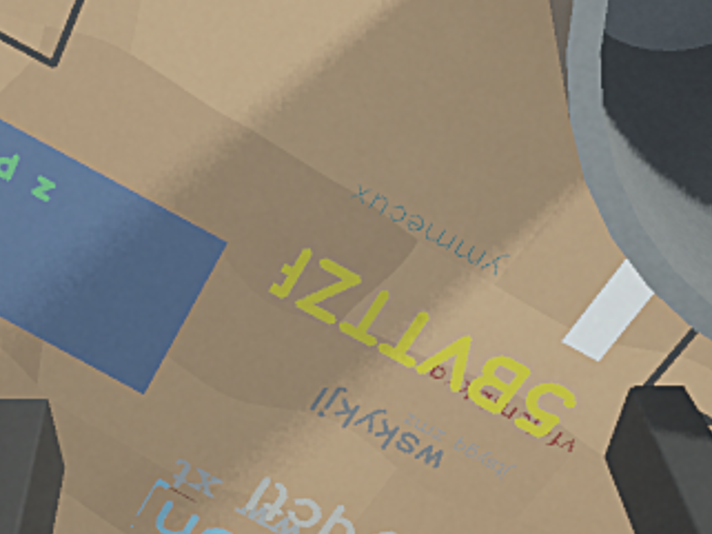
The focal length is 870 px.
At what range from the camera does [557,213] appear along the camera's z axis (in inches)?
8.26

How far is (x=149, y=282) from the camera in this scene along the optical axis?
0.741ft

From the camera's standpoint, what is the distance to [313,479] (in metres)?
0.249

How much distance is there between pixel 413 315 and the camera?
224 millimetres
